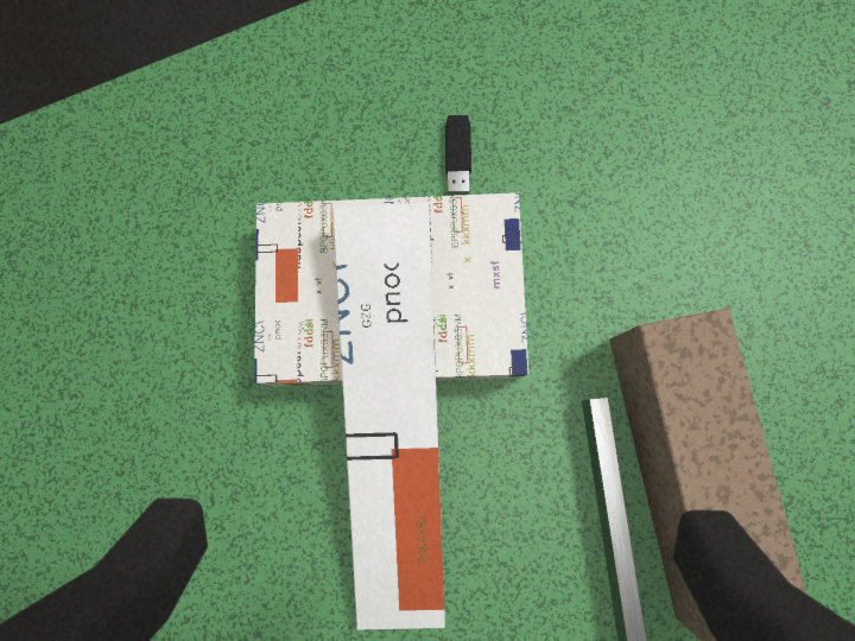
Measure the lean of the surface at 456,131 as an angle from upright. Around 90°.
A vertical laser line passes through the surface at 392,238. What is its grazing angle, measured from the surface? Around 74°.
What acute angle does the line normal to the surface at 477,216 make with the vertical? Around 0°.
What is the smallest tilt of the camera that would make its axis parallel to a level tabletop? Around 81°.
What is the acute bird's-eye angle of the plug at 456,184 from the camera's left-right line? Around 90°.
